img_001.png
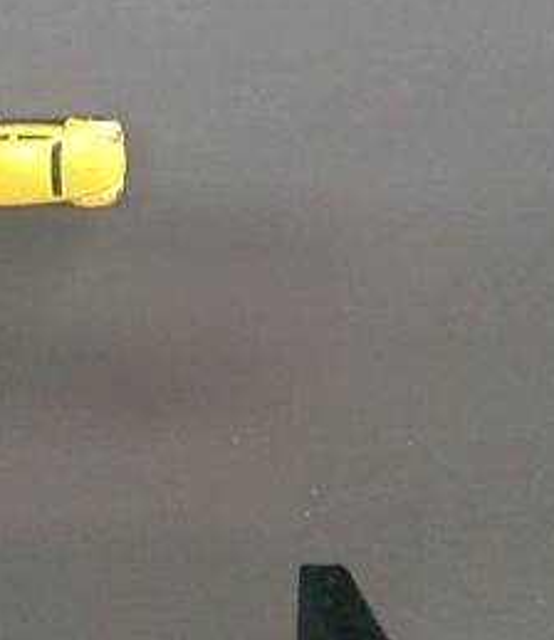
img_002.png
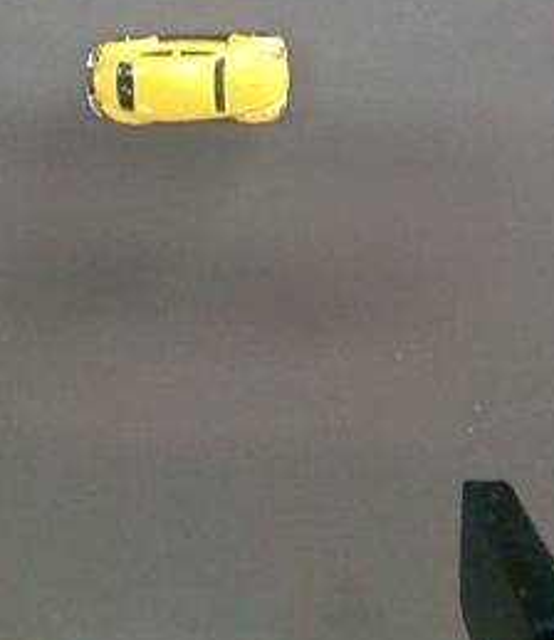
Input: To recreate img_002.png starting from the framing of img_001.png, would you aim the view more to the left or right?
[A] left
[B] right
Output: [A] left
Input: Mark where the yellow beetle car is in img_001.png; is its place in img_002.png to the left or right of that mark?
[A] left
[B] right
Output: [B] right
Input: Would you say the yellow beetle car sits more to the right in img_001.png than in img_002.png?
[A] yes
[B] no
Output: [B] no
